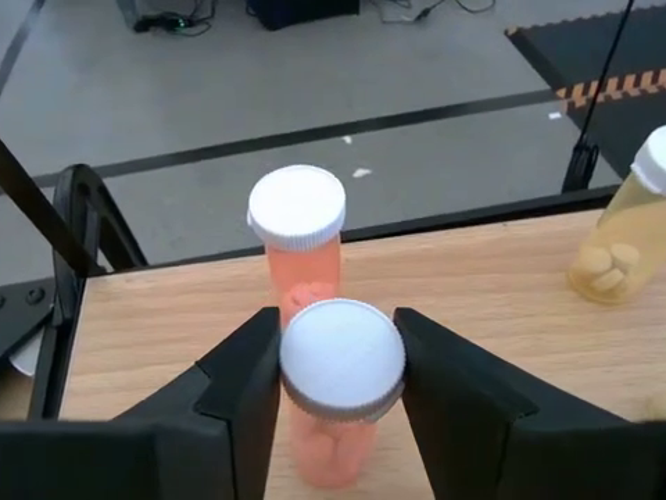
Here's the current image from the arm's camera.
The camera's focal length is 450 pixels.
Between the shelf at <512, 300> and the pink bottle at <330, 403>, how far is it?
1) 15.8 centimetres
2) 10.3 centimetres
2
depth from camera for the shelf at <512, 300>
1) 35.8 centimetres
2) 76.4 centimetres
3) 16.7 centimetres
3
In three-dimensional space, how far apart are point <64, 272> and point <425, 247>?
1) 9.3 centimetres
2) 15.6 centimetres
2
Is the pink bottle at <330, 403> nearer to the point the photo was taken from than point <64, 272>?
1) Yes
2) No
1
